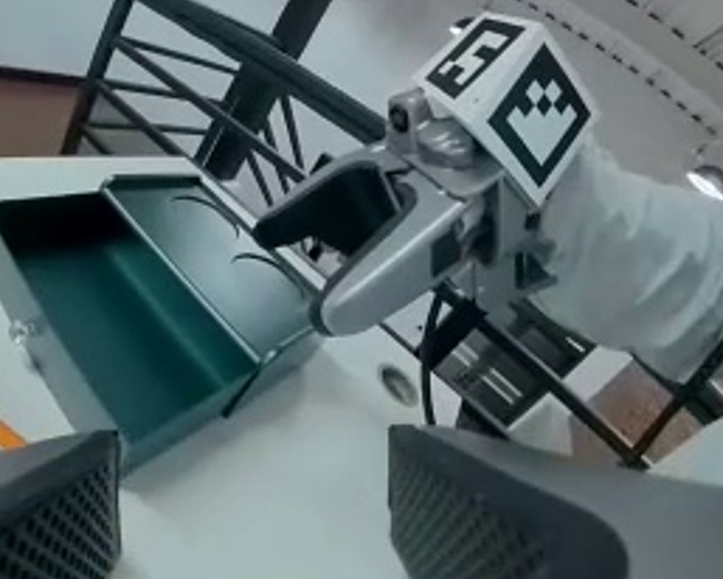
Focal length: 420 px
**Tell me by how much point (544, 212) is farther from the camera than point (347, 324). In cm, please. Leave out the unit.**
6.0

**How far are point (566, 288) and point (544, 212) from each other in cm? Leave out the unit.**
7.8

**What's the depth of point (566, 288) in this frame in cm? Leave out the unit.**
31.9

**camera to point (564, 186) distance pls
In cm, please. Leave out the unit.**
26.5

